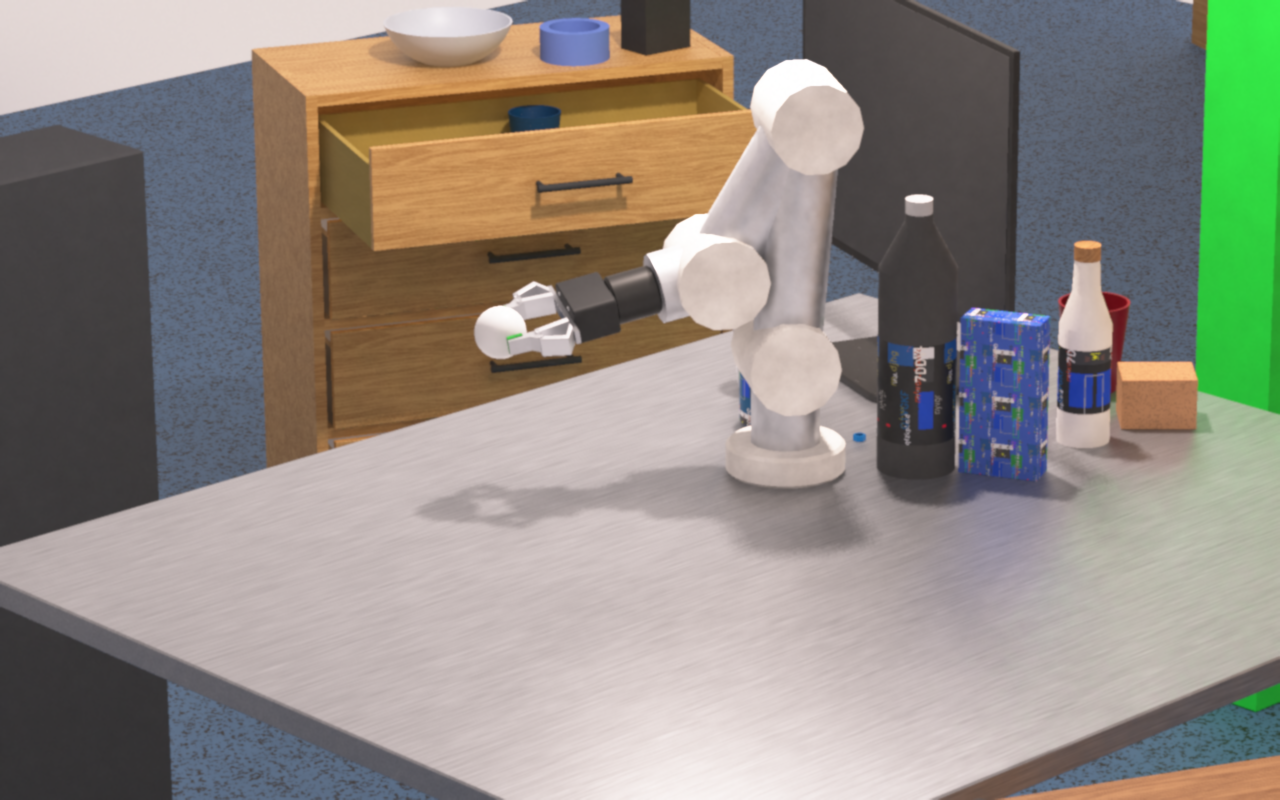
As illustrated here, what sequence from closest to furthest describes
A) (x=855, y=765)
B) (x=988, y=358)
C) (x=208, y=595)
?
(x=855, y=765)
(x=208, y=595)
(x=988, y=358)

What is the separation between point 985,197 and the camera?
4931mm

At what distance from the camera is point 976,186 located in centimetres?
494.9

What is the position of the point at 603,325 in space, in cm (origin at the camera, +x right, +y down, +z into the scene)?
(-4.0, -8.1, 475.9)

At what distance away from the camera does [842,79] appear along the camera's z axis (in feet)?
17.235

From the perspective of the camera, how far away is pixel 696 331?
21.654 feet

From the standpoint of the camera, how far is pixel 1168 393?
4.984 meters

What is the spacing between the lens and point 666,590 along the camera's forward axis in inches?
177.99

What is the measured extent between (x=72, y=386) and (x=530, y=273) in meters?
1.076

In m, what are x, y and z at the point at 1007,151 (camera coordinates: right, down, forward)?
(0.409, -0.277, 4.864)

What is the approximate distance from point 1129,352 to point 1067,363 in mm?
3047

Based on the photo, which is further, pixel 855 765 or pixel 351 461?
pixel 351 461

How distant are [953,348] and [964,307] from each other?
0.209 meters

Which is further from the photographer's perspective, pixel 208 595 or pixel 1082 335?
pixel 1082 335

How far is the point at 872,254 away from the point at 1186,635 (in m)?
0.980

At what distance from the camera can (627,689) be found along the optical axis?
4265mm

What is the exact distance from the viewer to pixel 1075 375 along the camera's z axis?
4.914m
